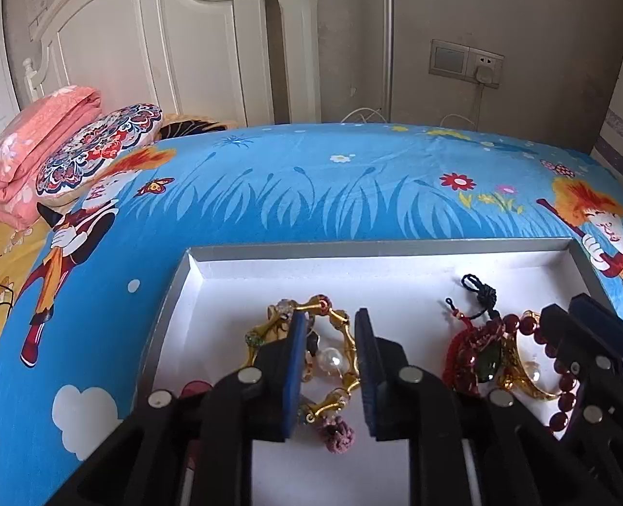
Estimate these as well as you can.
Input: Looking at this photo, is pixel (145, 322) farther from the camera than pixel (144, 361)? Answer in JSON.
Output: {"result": true}
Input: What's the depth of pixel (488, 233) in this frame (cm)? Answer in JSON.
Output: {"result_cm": 22.5}
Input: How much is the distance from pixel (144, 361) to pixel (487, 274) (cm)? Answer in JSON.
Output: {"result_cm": 22.4}
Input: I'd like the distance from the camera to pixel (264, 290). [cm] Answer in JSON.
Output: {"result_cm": 19.3}
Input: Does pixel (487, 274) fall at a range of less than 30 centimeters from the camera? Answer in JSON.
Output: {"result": true}
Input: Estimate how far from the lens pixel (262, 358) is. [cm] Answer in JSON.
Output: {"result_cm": 8.9}
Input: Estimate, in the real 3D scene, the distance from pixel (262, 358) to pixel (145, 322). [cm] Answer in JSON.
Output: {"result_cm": 14.6}
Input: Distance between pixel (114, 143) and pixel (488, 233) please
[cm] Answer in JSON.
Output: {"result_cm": 65.6}
